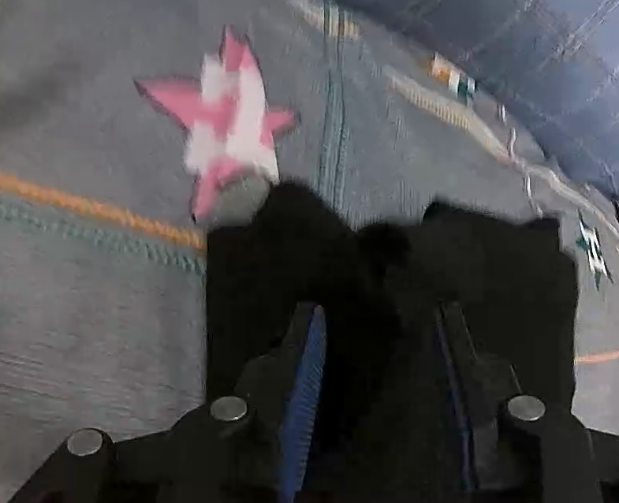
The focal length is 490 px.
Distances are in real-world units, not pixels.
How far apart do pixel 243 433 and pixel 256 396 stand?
0.037 ft

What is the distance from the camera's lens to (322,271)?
189mm

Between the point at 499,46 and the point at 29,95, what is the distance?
383 millimetres

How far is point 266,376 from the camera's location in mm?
95

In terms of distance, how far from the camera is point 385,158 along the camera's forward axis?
0.927 ft

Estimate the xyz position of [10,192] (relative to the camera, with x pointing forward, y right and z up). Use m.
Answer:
(0.140, -0.101, 0.016)

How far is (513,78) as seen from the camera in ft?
1.385

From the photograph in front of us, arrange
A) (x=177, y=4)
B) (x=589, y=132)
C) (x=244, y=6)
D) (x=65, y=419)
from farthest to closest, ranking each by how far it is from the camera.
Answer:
1. (x=589, y=132)
2. (x=244, y=6)
3. (x=177, y=4)
4. (x=65, y=419)

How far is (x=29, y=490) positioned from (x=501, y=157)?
41.8cm

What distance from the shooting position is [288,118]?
238 mm

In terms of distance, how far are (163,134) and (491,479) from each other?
6.69 inches

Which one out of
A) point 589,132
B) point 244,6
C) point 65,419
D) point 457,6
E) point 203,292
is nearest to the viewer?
point 65,419

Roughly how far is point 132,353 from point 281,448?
97mm

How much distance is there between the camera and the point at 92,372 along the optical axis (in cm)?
14.6

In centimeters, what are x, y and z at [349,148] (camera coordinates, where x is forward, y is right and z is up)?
(26.3, 2.2, 5.7)

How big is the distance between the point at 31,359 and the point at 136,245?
2.26 inches

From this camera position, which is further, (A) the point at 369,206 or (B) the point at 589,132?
(B) the point at 589,132

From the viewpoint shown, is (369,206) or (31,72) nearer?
(31,72)

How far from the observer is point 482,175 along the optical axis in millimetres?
358

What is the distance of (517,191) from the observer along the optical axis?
393 mm

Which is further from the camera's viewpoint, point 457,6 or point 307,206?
point 457,6

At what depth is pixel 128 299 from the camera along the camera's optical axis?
162mm

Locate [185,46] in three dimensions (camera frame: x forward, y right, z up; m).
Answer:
(0.208, -0.061, 0.093)
